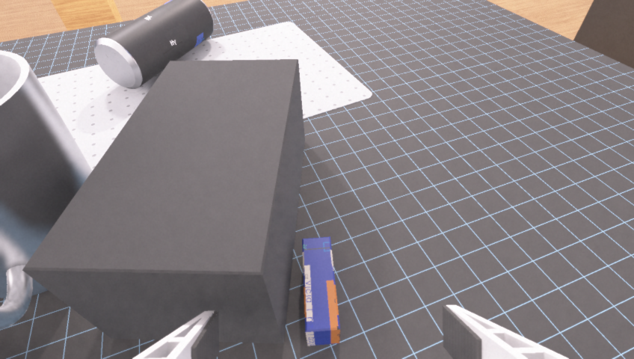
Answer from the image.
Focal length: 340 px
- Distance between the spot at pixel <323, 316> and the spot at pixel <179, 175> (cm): 9.6
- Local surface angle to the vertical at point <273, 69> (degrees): 90
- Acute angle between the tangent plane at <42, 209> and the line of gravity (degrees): 4
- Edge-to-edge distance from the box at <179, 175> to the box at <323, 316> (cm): 0.7
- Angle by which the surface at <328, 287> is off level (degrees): 0
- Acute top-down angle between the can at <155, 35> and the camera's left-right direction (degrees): 68
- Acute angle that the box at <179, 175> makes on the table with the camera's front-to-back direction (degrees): 5
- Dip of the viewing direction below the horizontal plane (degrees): 46
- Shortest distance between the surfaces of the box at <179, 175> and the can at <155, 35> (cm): 10.5
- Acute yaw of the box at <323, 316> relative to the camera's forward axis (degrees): 1
